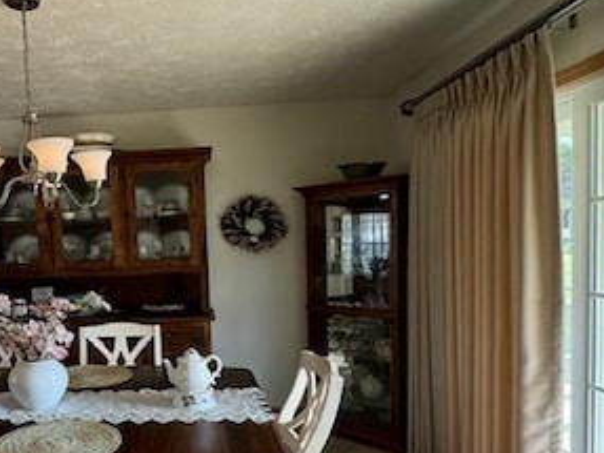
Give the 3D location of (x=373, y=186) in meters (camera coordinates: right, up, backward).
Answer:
(0.38, 0.23, -3.50)

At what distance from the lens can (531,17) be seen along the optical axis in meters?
2.51

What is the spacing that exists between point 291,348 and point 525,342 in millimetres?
1996

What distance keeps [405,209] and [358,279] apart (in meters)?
0.55

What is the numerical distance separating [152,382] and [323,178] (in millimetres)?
2219

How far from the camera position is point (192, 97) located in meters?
3.59

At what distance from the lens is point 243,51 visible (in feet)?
9.23

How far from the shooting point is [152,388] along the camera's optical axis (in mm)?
2169

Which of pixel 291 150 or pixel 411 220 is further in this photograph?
pixel 291 150

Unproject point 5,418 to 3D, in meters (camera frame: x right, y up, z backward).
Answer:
(-1.08, -0.71, -1.72)

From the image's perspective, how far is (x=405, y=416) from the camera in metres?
3.42

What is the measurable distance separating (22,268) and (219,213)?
1.47 meters

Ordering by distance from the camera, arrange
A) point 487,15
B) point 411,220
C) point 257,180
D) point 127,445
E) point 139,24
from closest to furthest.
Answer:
point 127,445
point 139,24
point 487,15
point 411,220
point 257,180

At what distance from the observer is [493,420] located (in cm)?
252

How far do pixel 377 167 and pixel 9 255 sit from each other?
2517 mm

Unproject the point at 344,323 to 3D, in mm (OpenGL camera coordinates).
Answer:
(241, -660, -3765)

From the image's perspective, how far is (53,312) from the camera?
6.10 feet

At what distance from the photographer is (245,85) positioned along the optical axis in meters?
3.44

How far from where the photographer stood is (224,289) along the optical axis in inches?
155

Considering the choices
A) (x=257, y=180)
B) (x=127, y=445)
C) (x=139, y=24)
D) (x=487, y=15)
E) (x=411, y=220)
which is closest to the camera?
(x=127, y=445)

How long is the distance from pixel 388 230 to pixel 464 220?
2.53ft

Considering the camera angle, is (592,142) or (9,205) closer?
(592,142)

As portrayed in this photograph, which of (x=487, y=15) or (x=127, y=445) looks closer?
(x=127, y=445)
